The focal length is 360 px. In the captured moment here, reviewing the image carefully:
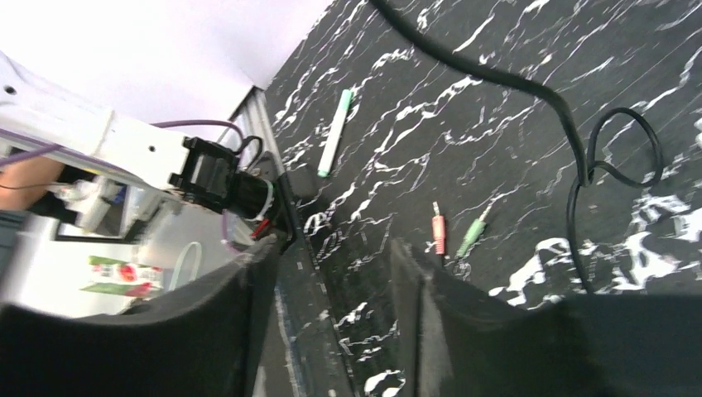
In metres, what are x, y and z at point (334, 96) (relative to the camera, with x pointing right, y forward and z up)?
(-0.024, 0.514, 0.152)

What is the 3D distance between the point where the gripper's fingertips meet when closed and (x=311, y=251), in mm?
287

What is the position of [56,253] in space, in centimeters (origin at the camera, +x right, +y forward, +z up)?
(-169.4, 203.7, -29.5)

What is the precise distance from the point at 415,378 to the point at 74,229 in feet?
6.422

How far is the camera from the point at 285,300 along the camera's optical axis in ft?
1.429

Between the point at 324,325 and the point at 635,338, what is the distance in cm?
36.8

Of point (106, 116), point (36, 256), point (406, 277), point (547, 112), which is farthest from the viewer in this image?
point (36, 256)

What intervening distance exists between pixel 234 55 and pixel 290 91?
0.146m

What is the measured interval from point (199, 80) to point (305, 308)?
502 millimetres

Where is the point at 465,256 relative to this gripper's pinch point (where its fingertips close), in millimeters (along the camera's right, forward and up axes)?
(100, 141, -27)

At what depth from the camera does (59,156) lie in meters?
0.393

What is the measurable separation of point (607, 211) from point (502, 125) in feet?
0.364

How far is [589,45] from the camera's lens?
27.8cm

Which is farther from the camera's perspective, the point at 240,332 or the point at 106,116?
the point at 106,116

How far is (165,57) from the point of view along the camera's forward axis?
62.8 cm

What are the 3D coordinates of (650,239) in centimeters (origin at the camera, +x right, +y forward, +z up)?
(17.9, 21.3, -2.2)

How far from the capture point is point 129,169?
0.391m

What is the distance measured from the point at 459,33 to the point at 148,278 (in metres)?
0.708

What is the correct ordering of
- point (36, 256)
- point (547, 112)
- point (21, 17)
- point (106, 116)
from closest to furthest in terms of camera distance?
point (547, 112)
point (106, 116)
point (21, 17)
point (36, 256)

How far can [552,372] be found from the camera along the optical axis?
0.135 ft

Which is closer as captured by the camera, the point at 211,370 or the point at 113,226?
the point at 211,370

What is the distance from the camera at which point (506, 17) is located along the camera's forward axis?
345 millimetres

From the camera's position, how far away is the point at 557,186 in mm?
260

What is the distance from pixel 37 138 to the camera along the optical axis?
0.339 m

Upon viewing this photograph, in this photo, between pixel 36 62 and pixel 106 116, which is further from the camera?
pixel 36 62

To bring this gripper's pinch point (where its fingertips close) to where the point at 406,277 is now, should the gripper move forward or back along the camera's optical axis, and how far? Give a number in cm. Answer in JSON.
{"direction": "back", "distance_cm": 3.2}

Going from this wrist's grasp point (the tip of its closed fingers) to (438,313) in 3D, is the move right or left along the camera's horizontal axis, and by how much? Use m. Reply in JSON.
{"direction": "right", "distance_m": 0.027}
